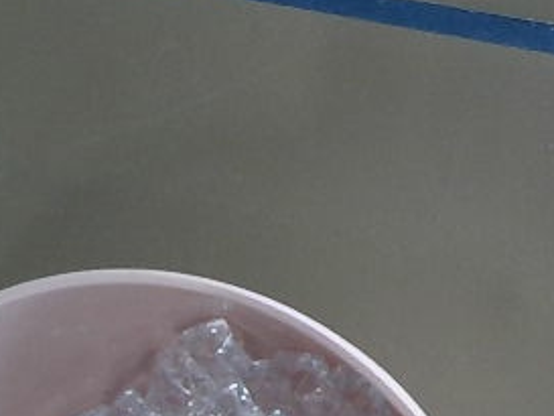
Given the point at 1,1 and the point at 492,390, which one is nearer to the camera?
the point at 492,390

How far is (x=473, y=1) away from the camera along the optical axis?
1.043 feet

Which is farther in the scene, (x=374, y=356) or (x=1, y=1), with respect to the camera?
(x=1, y=1)

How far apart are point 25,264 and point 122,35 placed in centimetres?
9.2

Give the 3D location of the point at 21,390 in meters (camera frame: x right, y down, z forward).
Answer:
(-0.079, 0.057, 0.310)

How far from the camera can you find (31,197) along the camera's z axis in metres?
0.36

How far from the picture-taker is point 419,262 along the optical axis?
12.66 inches

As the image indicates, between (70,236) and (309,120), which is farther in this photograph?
(70,236)

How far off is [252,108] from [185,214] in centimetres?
4.5

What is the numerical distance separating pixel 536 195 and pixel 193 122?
0.412 ft

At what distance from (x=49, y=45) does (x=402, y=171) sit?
0.14m

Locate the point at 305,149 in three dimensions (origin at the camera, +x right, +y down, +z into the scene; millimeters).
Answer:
(10, -21, 334)

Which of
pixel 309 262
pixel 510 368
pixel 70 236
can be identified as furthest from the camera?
pixel 70 236

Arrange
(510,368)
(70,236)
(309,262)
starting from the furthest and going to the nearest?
(70,236)
(309,262)
(510,368)

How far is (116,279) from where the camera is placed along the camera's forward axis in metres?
0.25

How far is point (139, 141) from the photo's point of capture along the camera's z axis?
351 millimetres

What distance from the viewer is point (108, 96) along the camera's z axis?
0.35 m

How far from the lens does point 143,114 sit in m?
0.35

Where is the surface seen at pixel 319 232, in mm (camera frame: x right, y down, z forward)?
(15, 9, 332)

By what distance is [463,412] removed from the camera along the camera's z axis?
1.036 feet

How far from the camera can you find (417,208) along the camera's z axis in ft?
1.06

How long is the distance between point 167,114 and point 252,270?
0.07m

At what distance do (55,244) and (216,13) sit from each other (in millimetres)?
103
